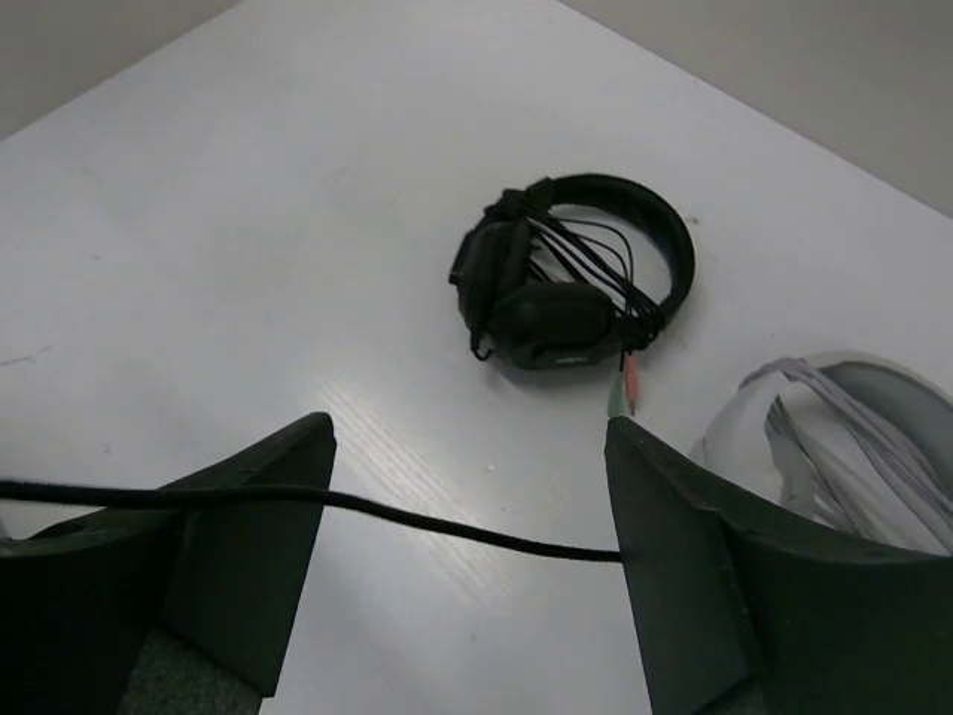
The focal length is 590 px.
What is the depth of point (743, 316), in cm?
45.0
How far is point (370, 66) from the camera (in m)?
0.611
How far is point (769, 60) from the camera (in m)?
0.504
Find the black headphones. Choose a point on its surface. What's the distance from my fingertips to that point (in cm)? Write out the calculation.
Where the fingertips would meet: pixel (466, 428), depth ≈ 14.9 cm
Black headphones: pixel (544, 319), depth ≈ 38.7 cm
Forward = object depth - fingertip depth = 38.7 - 14.9 = 23.8 cm
Right of the fingertips ≈ 4.2 cm
Down from the fingertips ≈ -4.1 cm
Total distance = √(forward² + right² + down²) = √(23.8² + 4.2² + (-4.1)²) = 24.5 cm
